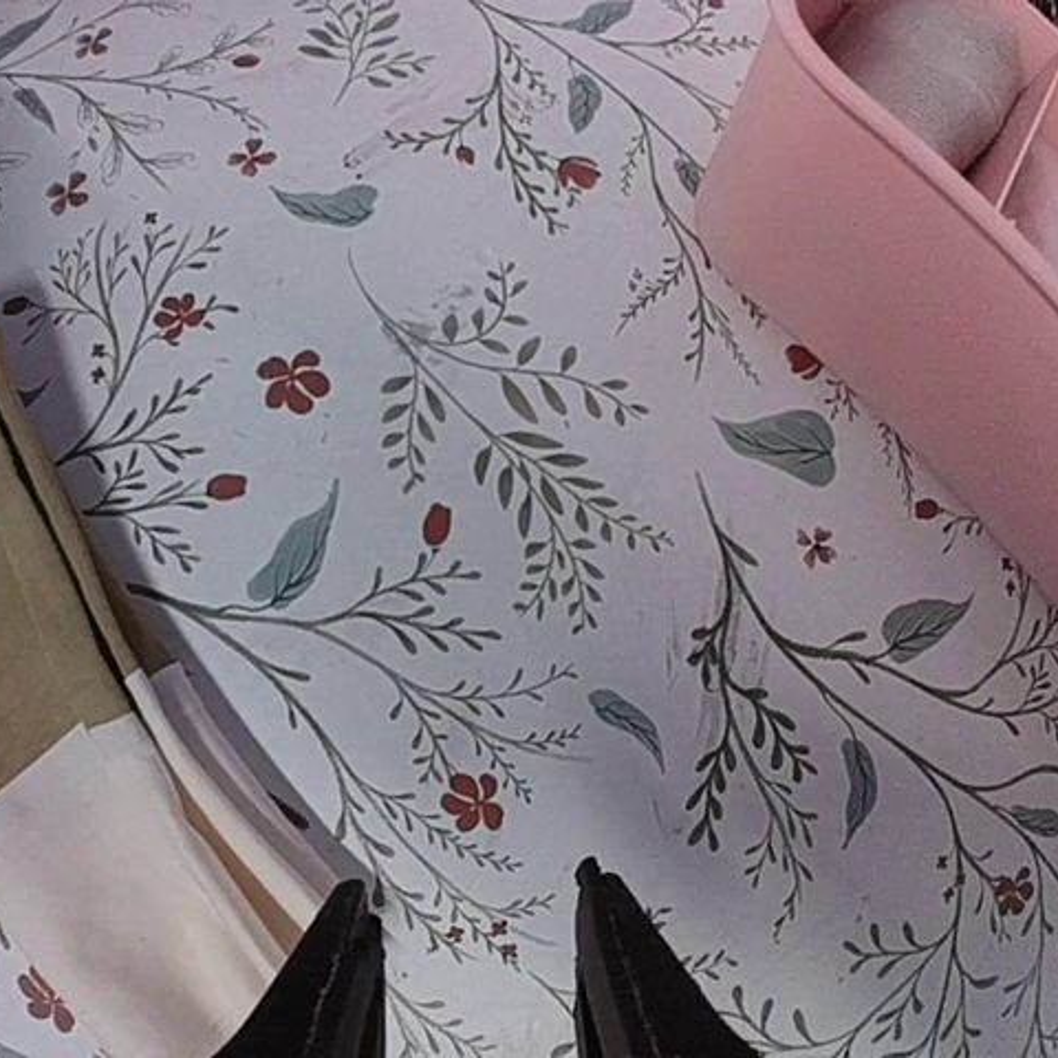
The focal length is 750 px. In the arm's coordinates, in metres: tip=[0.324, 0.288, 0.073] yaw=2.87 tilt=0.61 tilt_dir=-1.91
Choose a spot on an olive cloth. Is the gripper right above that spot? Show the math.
Olive cloth: pixel (31, 710)
Where the gripper would land: (462, 813)
Error right in the image ~ -0.102 m
Error up in the image ~ 0.021 m
Image right, in the arm's axes = (cos(yaw), sin(yaw)) = (cos(2.87), sin(2.87)) = (-0.963, 0.268)
Image up, in the arm's axes = (-sin(yaw), cos(yaw)) = (-0.268, -0.963)
Move = error right * image right + error up * image up = -0.102 * (-0.963, 0.268) + 0.021 * (-0.268, -0.963) = (0.093, -0.048) m
New position = tip + move = (0.324, 0.288) + (0.093, -0.048) = (0.417, 0.240) m
Length of the move = sqrt(0.093**2 + (-0.048)**2) = 0.105 m
Lined up (within 0.02 m)? 0.105 >= 0.02, so no
